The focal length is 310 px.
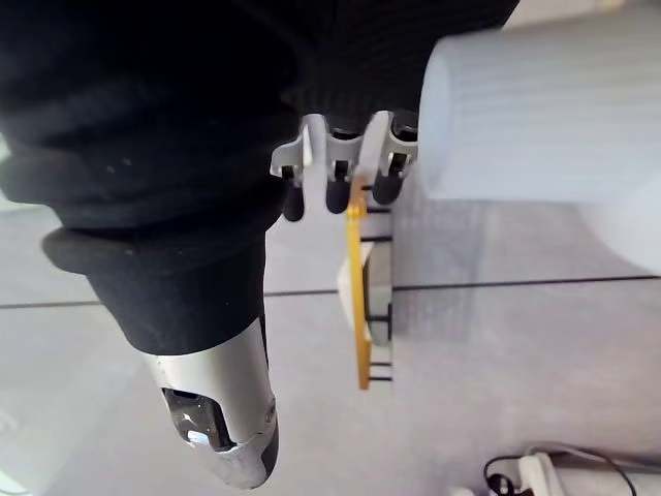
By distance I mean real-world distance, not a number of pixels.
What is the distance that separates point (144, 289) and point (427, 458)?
0.840 m

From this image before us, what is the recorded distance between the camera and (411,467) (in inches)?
29.26

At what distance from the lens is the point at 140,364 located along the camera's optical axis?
2.098 feet

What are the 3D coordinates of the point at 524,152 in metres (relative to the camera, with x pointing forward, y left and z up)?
(0.073, -0.047, 0.025)

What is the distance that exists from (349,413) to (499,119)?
0.706 metres

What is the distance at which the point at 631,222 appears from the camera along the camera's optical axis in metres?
0.071

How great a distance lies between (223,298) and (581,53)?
0.093 m

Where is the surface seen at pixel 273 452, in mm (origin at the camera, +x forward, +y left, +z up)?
(104, 17, -65)

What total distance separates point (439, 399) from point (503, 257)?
325 millimetres

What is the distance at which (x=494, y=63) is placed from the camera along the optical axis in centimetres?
7.4

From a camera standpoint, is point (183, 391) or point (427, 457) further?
point (427, 457)

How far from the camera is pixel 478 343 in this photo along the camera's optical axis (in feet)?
1.783

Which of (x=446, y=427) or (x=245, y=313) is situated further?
(x=446, y=427)

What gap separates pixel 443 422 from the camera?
650 mm

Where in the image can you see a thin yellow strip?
(355, 301)

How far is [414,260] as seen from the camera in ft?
1.587

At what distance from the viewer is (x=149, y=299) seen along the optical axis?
6.2 cm

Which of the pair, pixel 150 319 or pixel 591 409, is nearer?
pixel 150 319
